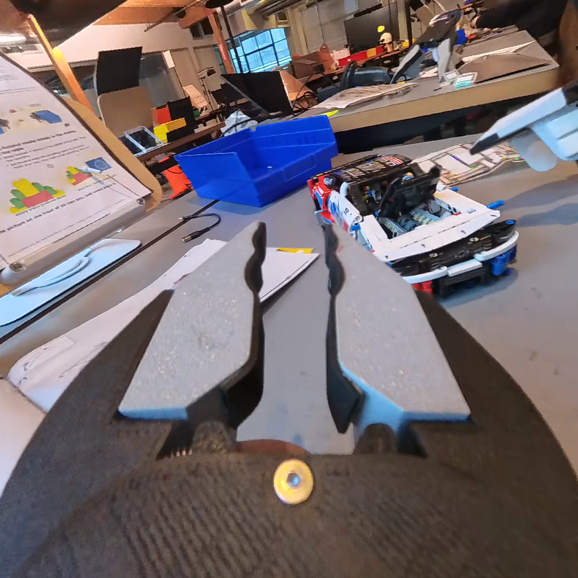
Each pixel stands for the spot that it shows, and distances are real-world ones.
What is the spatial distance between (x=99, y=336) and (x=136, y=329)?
0.291 metres

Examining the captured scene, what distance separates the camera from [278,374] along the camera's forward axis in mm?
238

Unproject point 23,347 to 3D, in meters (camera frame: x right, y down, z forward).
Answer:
(-0.298, 0.062, 0.381)

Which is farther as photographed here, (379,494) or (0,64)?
(0,64)

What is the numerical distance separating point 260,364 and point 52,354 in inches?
12.85

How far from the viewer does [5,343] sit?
40.3 centimetres

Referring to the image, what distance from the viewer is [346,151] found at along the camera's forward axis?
72.5 centimetres

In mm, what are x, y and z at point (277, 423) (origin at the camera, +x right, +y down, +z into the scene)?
(-6, 80, 206)

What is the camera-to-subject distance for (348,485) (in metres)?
0.053

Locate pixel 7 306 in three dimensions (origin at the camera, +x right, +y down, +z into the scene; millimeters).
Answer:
(-410, 22, 489)

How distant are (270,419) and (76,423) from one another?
0.516ft

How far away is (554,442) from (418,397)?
0.078ft

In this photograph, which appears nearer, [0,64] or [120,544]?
[120,544]

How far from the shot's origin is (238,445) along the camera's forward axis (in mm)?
203

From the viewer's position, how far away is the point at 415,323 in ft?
0.273

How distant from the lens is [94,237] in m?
0.454

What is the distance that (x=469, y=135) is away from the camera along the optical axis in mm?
561

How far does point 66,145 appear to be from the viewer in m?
0.483

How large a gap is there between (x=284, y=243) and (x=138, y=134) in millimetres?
1986

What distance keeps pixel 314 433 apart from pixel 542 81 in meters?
0.634
